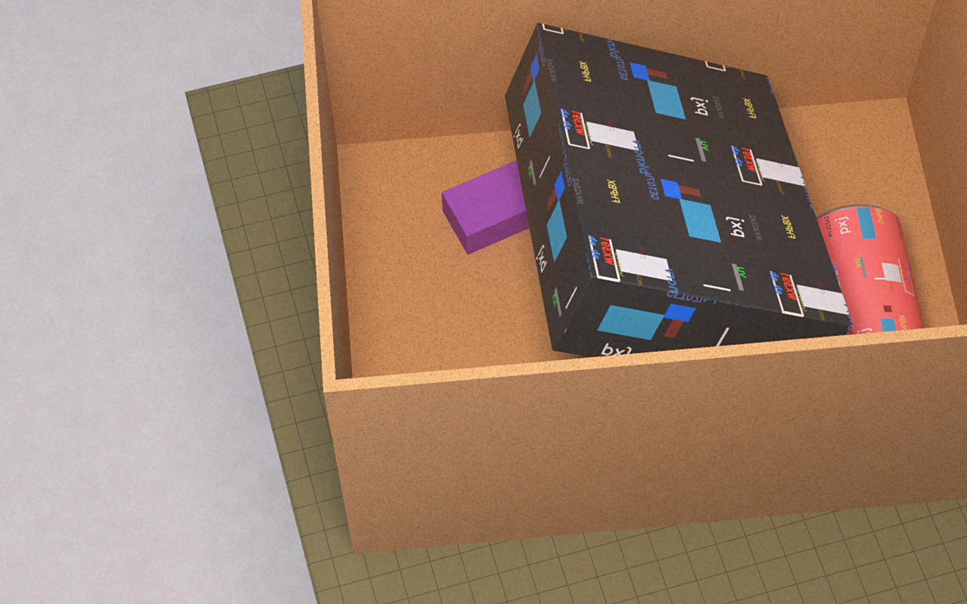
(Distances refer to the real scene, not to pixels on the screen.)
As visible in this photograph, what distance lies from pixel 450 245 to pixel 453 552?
213mm

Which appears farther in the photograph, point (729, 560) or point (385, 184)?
point (385, 184)

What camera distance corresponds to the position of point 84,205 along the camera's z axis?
226.8 cm

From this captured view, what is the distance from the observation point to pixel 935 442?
45.07 inches

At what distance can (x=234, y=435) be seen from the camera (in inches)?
83.74

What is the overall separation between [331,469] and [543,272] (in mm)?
202

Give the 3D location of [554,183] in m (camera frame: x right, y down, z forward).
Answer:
(0.040, -0.068, 1.148)

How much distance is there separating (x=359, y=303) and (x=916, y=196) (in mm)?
374

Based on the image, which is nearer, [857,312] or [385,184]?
[857,312]

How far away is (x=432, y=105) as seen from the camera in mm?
1320

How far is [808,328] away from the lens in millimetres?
1112

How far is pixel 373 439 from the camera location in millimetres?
1074

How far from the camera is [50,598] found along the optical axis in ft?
6.697

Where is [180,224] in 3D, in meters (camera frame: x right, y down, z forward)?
(-0.340, -0.087, 2.254)

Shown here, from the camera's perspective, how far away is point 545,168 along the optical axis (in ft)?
3.830

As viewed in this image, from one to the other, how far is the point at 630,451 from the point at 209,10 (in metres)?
1.411

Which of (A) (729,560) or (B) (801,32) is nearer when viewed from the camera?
(A) (729,560)

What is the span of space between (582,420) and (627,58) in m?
0.267

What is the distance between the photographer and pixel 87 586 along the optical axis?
204.7cm

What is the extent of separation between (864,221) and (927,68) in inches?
5.15

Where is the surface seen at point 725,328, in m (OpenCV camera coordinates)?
(0.133, 0.014, 1.105)
